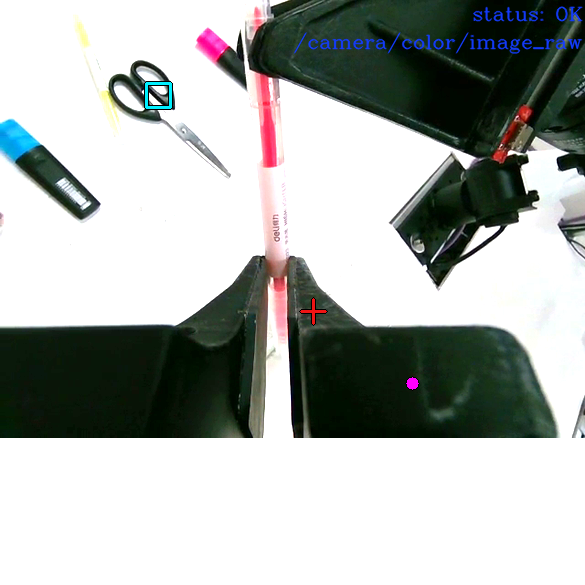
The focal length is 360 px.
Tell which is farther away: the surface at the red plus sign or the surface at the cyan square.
the surface at the cyan square
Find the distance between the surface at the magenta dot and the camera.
about 31 mm
